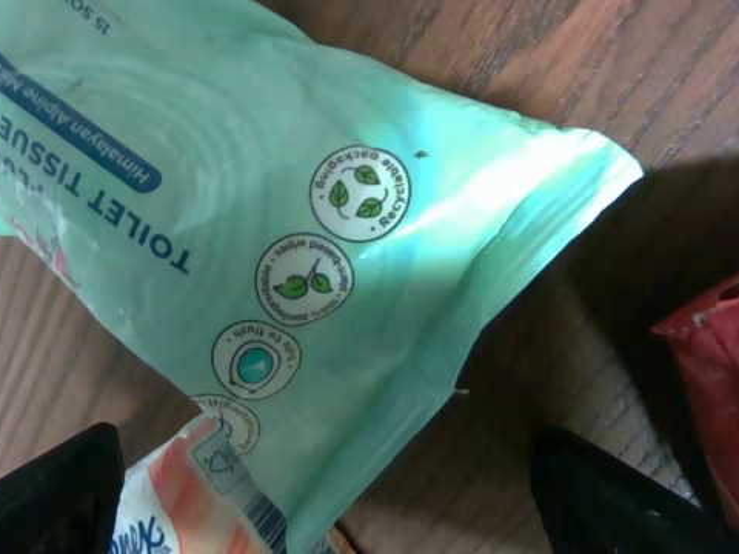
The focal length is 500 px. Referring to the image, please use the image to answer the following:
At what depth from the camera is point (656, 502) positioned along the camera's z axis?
0.067m

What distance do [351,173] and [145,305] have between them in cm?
3.5

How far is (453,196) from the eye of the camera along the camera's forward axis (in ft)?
0.223

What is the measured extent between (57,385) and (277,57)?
0.378 ft

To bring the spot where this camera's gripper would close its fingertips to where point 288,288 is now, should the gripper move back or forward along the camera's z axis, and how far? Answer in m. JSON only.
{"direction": "back", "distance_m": 0.026}

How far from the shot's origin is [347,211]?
2.65 inches

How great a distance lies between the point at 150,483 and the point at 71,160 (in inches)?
2.41

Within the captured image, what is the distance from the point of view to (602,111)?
0.282ft

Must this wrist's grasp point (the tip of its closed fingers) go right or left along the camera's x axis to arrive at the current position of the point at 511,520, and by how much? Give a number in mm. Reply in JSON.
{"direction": "right", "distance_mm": 38}

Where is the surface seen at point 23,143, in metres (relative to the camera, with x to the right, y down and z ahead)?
(-0.053, -0.021, 0.072)

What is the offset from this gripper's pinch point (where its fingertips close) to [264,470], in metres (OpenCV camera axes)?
(-0.007, -0.004, -0.018)

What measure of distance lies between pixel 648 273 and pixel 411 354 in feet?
0.148

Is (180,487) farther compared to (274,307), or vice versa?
(180,487)

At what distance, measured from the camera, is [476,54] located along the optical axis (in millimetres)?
90

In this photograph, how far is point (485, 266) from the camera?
7.0 centimetres

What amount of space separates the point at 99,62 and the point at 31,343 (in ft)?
0.320

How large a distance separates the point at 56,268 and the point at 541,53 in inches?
3.46

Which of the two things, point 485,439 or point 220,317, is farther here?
point 485,439

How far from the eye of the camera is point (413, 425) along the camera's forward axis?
2.82 inches

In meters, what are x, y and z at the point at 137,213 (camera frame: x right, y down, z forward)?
(-0.033, -0.009, 0.068)

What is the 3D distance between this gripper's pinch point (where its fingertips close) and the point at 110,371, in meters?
0.068

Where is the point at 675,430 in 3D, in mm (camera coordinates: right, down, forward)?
(53, 27, 91)

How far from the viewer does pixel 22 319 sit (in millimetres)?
133

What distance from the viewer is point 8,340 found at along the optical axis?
0.136m
